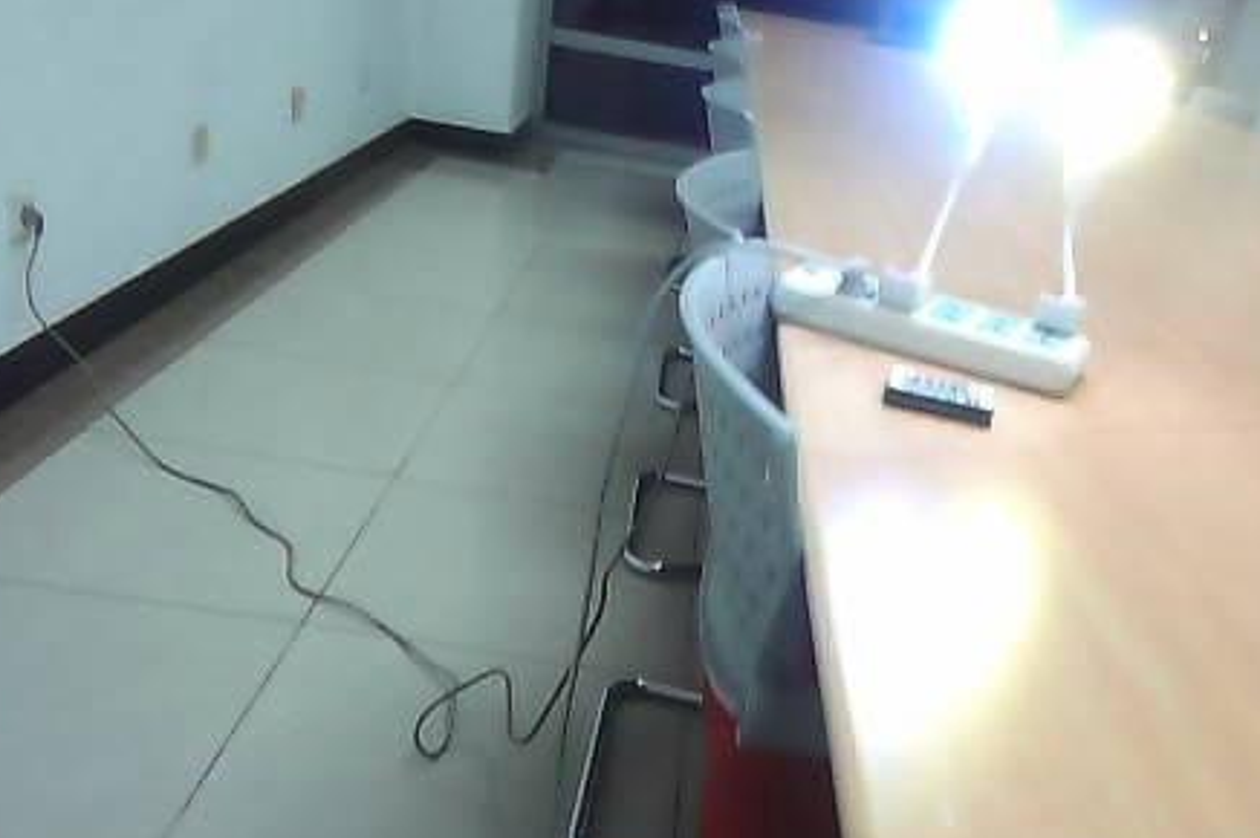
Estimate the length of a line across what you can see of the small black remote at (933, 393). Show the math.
Real span ≈ 8.0 cm
Edge pixels: (889, 383), (993, 408)
Apparent span = √((993 - 889)² + (408 - 383)²) = 107 px
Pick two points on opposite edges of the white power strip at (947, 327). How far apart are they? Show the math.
Real span ≈ 26.7 cm
Edge pixels: (779, 280), (1082, 366)
Apparent span = √((1082 - 779)² + (366 - 280)²) = 315 px
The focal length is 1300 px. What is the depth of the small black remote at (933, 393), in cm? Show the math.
Depth = focal length × real span / apparent span = 1300 × 8.0 / 107 = 97.2 cm
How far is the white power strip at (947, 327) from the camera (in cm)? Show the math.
Depth = focal length × real span / apparent span = 1300 × 26.7 / 315 = 110.2 cm
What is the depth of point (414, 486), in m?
2.489
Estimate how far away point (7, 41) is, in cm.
234.3
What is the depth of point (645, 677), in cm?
197.2
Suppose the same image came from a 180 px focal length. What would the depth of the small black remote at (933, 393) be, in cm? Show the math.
Depth = focal length × real span / apparent span = 180 × 8.0 / 107 = 13.5 cm
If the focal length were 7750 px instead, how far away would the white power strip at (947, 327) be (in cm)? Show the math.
Depth = focal length × real span / apparent span = 7750 × 26.7 / 315 = 656.9 cm
